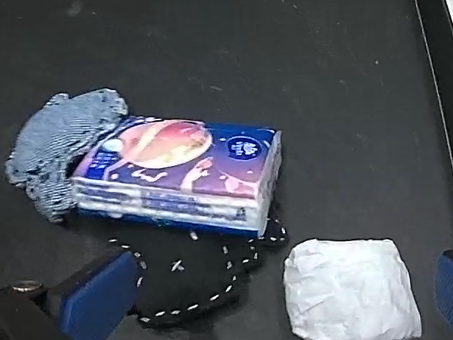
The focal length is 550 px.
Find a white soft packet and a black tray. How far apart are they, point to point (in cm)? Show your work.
White soft packet: pixel (348, 291), depth: about 16.8 cm
Black tray: pixel (299, 15), depth: about 25.8 cm
Offset in the image plane: about 10.5 cm
Depth offset = 25.8 - 16.8 = 9.0 cm
Straight-line distance = sqrt(offset in the image plane^2 + depth offset^2) = sqrt(10.5^2 + 9.0^2) = 13.8 cm
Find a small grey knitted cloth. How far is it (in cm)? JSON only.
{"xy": [62, 132], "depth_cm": 20.4}
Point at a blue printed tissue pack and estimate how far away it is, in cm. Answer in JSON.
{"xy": [197, 175], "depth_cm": 18.0}
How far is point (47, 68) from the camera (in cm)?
25.3
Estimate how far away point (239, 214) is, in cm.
17.7
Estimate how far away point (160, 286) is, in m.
0.184
